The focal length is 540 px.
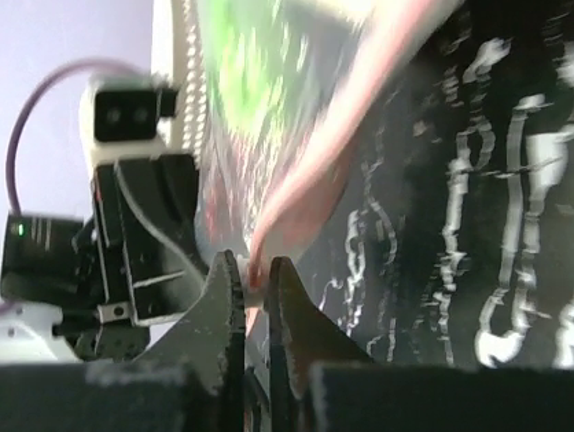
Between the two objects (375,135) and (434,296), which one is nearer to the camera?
(434,296)

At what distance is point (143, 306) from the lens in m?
0.304

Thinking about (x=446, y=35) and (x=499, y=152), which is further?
(x=446, y=35)

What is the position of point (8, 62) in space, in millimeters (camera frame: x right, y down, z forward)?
(-410, -225, 763)

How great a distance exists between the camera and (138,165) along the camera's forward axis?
319mm

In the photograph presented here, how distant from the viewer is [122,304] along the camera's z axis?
32.3 centimetres

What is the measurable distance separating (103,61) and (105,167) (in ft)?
1.797

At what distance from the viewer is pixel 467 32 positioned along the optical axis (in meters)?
0.213

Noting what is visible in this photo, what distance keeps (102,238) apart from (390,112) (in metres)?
0.186

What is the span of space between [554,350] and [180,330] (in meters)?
0.139

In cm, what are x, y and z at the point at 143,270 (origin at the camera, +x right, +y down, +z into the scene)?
(-8.2, 3.1, 30.7)

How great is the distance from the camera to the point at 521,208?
0.190m

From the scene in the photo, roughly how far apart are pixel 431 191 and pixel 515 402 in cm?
21.6

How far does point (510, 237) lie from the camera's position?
0.196 m

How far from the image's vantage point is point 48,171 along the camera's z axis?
82.1 cm

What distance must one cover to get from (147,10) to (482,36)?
0.704m

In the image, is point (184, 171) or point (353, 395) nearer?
point (353, 395)

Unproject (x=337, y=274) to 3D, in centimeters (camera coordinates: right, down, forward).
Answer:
(3.2, 3.8, 35.6)

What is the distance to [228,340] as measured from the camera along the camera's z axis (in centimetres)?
8.7

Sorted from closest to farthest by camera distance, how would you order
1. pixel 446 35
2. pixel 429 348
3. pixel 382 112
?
pixel 446 35 → pixel 429 348 → pixel 382 112

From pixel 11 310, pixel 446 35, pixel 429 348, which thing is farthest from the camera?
pixel 11 310

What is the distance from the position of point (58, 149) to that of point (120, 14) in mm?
227

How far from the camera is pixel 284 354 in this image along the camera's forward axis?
0.081m
